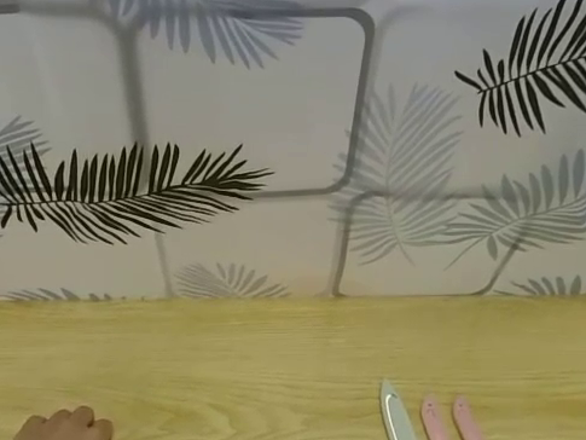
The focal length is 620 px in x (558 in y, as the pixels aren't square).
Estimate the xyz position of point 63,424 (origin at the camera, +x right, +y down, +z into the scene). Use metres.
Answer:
(-0.191, 0.189, 0.506)

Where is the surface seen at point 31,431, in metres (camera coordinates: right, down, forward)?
(-0.215, 0.192, 0.497)

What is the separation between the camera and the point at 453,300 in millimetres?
764

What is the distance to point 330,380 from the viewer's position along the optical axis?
2.140ft

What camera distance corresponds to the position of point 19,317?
699 mm

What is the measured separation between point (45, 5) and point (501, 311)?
60.3cm

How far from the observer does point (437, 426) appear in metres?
0.605

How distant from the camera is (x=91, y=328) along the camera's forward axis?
69.0 centimetres

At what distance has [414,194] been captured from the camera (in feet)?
2.020

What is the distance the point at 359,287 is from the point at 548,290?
0.764 ft

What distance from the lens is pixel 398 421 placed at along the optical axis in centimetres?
60.3

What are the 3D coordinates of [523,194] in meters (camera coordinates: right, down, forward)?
(0.222, -0.027, 0.614)

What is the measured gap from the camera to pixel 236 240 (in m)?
0.655

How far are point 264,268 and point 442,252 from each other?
197mm

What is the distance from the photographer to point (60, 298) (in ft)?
2.367
